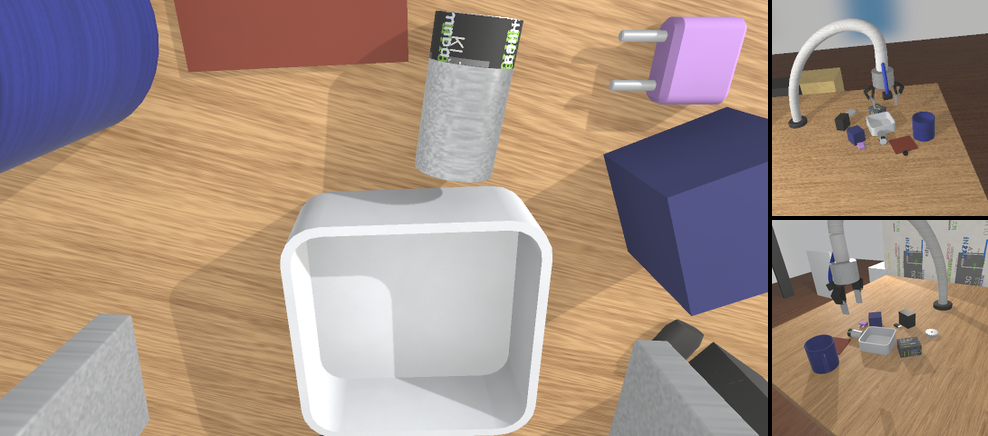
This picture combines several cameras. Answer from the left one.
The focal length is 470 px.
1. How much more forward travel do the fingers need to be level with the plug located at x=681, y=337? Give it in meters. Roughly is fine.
0.14
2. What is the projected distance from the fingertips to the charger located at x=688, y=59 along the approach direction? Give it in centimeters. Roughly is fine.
13
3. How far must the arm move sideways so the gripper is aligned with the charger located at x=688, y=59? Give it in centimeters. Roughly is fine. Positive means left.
-12
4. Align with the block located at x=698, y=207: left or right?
right
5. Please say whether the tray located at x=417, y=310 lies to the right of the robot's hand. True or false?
true
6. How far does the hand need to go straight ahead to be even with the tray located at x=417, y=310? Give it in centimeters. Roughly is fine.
15
